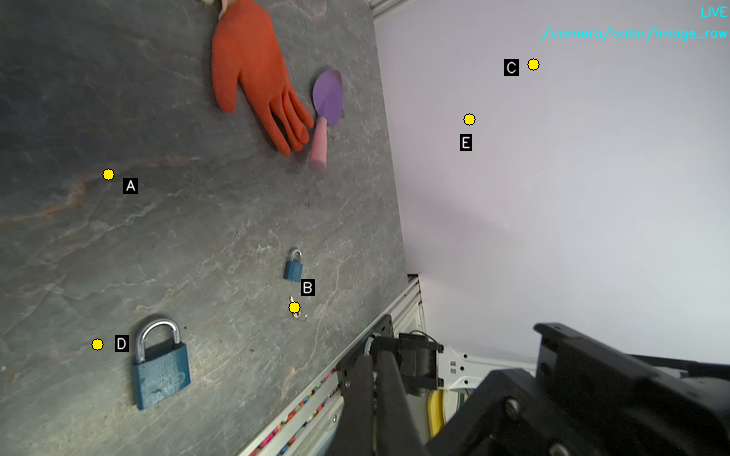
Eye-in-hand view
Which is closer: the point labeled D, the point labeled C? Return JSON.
{"result": "point labeled D"}
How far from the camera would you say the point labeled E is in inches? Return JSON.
{"result_in": 25.7}
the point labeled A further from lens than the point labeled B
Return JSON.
{"result": false}
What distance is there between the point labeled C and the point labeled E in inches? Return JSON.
{"result_in": 6.5}
